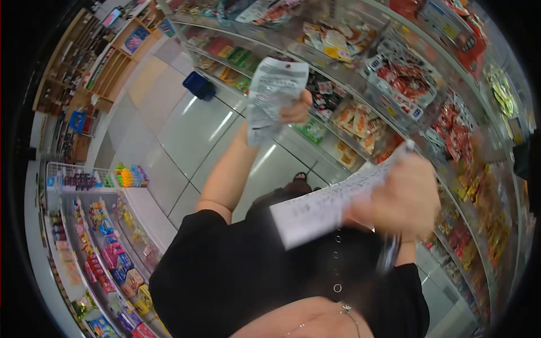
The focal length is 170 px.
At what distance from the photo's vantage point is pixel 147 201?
1.337 metres

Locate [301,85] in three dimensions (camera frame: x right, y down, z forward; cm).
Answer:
(3.9, -13.3, 23.9)

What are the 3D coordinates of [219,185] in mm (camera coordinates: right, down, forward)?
(-115, 25, 344)

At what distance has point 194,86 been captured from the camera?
4.366ft

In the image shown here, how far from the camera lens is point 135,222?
3.330ft

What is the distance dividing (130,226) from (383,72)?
6.231 ft

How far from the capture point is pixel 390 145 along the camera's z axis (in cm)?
63.2

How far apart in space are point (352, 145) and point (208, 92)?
137.0 centimetres

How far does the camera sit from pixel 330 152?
0.940 meters

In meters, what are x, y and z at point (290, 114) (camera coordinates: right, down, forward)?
(0.025, -0.098, 0.282)

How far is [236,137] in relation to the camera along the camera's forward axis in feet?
1.121

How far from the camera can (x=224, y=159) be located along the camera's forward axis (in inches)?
13.49

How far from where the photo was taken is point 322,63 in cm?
41.6

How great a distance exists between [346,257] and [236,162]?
0.262 meters

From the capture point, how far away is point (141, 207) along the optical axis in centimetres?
123.5
